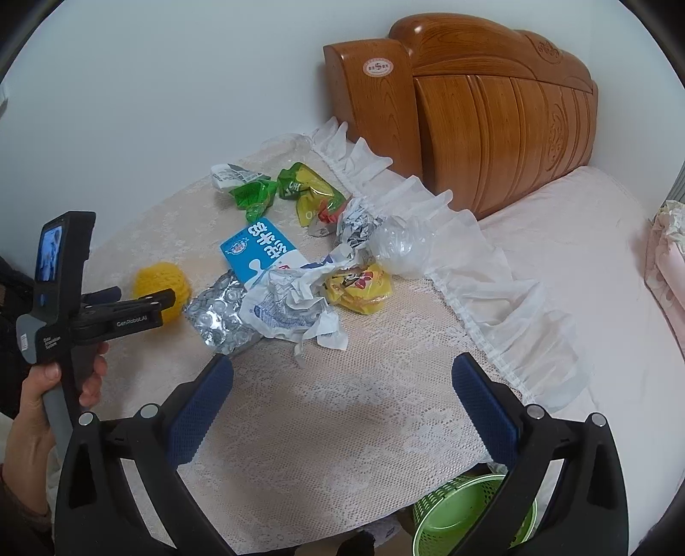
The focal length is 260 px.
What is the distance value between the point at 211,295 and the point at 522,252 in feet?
2.45

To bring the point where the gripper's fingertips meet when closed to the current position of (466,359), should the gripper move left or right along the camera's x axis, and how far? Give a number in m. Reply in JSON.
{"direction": "right", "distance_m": 0.050}

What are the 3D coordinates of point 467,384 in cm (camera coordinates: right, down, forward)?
(5.0, 4.1, 9.1)

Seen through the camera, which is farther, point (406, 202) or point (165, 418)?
point (406, 202)

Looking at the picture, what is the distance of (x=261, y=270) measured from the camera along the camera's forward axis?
242mm

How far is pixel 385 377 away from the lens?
212 millimetres

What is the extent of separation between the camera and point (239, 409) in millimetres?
210

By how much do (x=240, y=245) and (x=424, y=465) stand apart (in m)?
0.27

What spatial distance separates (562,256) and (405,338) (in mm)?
728

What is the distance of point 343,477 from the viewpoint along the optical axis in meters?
0.17

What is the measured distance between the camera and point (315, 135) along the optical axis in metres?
0.46

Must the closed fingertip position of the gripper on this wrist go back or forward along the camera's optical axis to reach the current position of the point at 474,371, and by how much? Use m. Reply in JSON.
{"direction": "back", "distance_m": 0.041}

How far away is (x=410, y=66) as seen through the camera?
0.35m

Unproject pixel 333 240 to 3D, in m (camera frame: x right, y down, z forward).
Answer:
(-0.010, -0.049, 0.309)

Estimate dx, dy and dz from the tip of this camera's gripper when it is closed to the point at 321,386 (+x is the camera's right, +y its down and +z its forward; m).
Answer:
(-0.018, 0.054, 0.085)

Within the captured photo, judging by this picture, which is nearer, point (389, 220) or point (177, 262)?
point (389, 220)

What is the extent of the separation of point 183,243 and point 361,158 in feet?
1.01

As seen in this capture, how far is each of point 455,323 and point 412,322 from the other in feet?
0.14

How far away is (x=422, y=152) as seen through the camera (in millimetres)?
481

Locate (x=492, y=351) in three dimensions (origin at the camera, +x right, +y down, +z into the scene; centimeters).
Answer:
(13.5, 6.2, 20.3)

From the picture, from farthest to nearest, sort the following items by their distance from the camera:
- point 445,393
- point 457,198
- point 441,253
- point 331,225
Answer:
point 457,198
point 331,225
point 441,253
point 445,393

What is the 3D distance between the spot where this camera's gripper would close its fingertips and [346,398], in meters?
0.10

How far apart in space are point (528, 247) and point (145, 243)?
926 millimetres

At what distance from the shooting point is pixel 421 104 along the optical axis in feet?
1.31

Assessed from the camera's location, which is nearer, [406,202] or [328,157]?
[406,202]

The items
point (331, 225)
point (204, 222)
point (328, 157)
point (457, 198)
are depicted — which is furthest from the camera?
point (457, 198)

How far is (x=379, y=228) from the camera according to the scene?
23.0cm
